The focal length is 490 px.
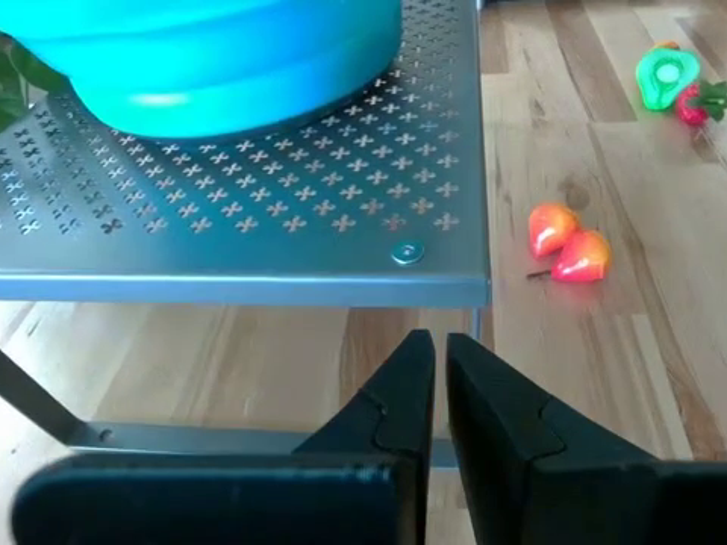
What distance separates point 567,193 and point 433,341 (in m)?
0.165

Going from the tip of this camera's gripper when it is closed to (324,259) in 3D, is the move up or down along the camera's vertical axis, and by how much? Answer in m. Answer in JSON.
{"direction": "up", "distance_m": 0.024}

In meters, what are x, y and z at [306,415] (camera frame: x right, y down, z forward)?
(-0.030, 0.076, 0.262)

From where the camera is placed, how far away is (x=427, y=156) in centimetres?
17.1

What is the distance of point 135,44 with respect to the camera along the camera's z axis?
5.78 inches

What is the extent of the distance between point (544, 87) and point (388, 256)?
0.409 m

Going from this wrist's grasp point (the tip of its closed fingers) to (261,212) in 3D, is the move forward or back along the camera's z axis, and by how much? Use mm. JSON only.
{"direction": "forward", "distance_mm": 54}

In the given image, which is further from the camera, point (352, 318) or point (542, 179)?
point (542, 179)

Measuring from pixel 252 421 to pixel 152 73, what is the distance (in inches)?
7.01

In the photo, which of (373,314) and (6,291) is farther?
(373,314)

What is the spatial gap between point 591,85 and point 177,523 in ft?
1.710

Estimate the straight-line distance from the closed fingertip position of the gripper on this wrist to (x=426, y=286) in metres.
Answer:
0.029

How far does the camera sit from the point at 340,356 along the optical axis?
285 mm

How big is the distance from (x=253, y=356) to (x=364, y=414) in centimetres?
23.7

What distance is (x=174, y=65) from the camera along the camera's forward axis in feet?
0.511

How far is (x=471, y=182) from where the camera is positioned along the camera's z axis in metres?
0.157

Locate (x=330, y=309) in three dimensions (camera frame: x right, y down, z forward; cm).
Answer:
(-2.0, 2.3, 31.2)

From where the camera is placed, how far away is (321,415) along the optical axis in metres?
0.260

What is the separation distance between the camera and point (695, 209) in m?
0.325

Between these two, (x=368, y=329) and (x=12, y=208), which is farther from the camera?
(x=368, y=329)

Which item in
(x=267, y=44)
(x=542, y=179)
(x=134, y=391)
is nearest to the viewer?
(x=267, y=44)

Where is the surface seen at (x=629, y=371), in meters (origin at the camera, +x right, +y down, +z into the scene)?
(0.141, 0.053, 0.250)

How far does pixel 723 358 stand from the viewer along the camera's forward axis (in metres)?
0.247

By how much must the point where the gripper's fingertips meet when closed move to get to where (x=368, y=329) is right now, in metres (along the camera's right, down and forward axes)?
(-0.013, 0.014, 0.188)

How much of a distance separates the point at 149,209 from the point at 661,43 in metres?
0.555

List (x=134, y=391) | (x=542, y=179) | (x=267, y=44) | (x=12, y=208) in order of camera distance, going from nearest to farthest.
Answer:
(x=267, y=44) < (x=12, y=208) < (x=134, y=391) < (x=542, y=179)

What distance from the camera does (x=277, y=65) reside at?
0.165 m
